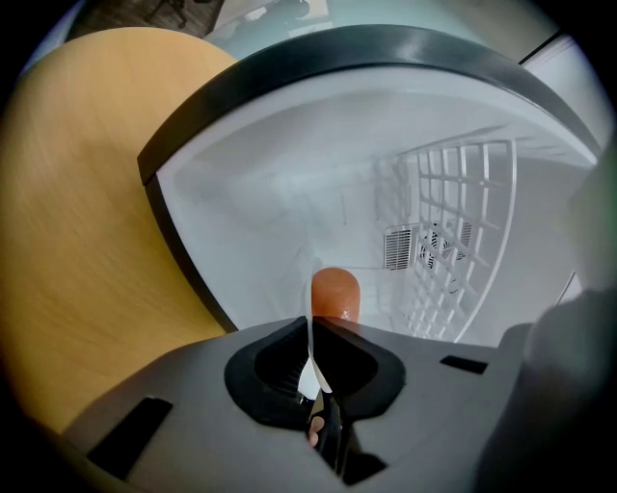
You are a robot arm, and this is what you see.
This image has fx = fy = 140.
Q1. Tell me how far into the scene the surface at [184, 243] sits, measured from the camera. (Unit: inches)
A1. The surface at [184, 243] sits about 2.8 inches away.

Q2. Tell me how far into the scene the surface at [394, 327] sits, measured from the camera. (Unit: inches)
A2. The surface at [394, 327] sits about 11.5 inches away.

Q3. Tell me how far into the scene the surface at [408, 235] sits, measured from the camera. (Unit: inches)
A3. The surface at [408, 235] sits about 9.7 inches away.

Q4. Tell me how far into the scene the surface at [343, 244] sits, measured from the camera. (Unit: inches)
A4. The surface at [343, 244] sits about 11.0 inches away.

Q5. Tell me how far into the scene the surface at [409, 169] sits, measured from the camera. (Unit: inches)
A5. The surface at [409, 169] sits about 7.7 inches away.

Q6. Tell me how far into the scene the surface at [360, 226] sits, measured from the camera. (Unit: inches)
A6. The surface at [360, 226] sits about 10.2 inches away.

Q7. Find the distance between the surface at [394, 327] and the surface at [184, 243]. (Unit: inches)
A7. Around 16.0 inches, point to point.

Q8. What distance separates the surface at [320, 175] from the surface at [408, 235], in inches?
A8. Somewhere around 7.8 inches.

